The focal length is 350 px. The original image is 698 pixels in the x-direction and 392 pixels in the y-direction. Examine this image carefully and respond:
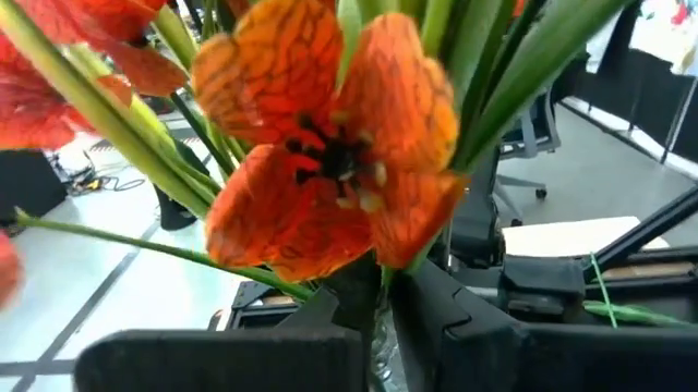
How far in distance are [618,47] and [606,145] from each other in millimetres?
815

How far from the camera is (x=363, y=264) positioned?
3.35 inches

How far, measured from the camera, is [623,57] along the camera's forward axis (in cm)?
275.3

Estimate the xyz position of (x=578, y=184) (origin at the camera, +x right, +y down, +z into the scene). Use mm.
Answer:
(1490, -94, 2296)

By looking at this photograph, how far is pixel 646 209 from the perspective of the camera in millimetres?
2021

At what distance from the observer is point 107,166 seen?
3.324m

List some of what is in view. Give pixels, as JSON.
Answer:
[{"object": "thin green stem", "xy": [387, 268]}]

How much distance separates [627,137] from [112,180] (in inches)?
168.27

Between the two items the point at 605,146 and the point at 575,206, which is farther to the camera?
the point at 605,146

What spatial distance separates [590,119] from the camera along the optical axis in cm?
313.5

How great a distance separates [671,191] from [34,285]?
3.799m

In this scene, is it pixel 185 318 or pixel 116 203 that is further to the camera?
pixel 116 203

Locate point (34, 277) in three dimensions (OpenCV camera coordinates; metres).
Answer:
(-1.846, 0.457, 2.037)

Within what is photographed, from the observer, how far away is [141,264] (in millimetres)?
2054

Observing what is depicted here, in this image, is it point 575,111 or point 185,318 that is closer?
point 185,318

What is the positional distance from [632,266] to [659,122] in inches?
106.61

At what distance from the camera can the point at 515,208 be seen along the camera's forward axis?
2.113m

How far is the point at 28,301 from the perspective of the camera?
187.1cm
